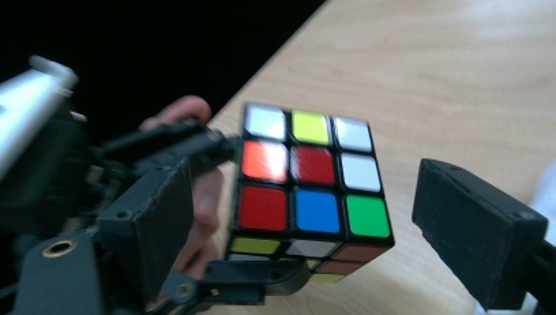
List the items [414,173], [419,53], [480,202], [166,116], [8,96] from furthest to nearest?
[419,53] > [414,173] > [166,116] > [8,96] > [480,202]

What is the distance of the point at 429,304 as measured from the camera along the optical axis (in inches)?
6.37

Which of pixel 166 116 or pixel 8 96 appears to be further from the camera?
pixel 166 116

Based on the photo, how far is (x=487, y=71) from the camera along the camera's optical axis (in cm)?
24.4

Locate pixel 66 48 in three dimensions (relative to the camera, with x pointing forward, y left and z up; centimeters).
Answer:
(66.5, 47.9, 24.7)

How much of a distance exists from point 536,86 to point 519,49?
0.048 meters

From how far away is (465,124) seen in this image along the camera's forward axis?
0.222m

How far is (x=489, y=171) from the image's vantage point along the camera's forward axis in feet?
0.625

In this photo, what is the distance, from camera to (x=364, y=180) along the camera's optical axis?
0.407ft

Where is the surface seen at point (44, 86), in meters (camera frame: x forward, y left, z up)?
(0.112, 0.089, 0.027)

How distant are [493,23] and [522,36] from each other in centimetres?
3.7

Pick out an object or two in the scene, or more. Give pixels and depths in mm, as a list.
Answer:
- cube (307,184): 118 mm

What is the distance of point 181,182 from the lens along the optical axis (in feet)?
0.288

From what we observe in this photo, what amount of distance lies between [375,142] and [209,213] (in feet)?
0.528

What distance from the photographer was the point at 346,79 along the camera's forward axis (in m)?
0.347

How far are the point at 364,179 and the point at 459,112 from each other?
0.158m

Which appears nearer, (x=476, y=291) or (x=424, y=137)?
(x=476, y=291)

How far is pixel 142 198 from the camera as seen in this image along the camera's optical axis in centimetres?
7.0
